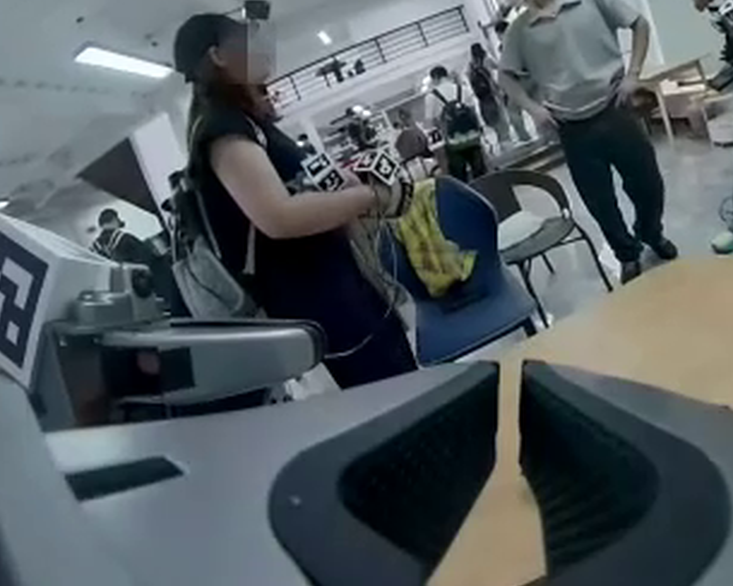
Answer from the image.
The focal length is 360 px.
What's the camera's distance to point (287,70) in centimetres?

Roughly 416cm.

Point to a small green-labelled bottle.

The camera can't see the small green-labelled bottle from here.

